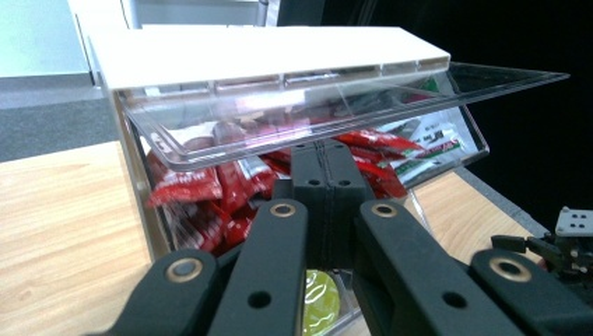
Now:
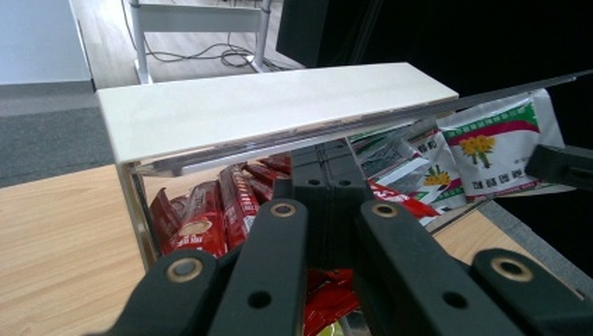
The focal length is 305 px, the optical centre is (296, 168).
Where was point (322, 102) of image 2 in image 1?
[314, 54]
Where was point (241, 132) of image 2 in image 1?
[232, 72]
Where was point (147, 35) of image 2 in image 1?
[145, 27]
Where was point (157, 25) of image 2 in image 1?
[155, 18]
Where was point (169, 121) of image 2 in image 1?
[162, 59]
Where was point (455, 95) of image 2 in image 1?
[446, 56]
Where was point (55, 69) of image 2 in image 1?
[53, 61]
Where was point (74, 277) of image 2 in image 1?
[73, 246]
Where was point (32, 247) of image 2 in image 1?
[32, 217]
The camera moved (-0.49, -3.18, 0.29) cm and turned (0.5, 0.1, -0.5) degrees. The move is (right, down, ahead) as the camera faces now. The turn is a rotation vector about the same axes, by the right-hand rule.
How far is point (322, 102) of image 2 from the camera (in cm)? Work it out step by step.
Match in image 1: (314, 54)
Lens distortion: small
With the camera's turn undone = (314, 54) rotated by (-0.5, -0.1, 0.5) degrees = (314, 57)
Shift in y = 57 - 102 = -45 px
Pixels from centre = 57 - 168 = -111 px
Depth = (focal length · move down - pixels from centre · move ahead) / shift = (305 · (-3.18) - (-111) · 0.29) / (-45) = (-969.9 - (-32.19)) / (-45) = -937.71 / (-45) = 20.8 cm
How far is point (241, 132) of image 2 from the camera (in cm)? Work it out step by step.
Match in image 1: (232, 72)
Lens distortion: small
With the camera's turn undone = (232, 72) rotated by (-0.5, -0.1, 0.5) degrees = (232, 74)
Shift in y = 74 - 132 = -58 px
Pixels from centre = 74 - 168 = -94 px
Depth = (focal length · move down - pixels from centre · move ahead) / shift = (305 · (-3.18) - (-94) · 0.29) / (-58) = (-969.9 - (-27.26)) / (-58) = -942.64 / (-58) = 16.3 cm
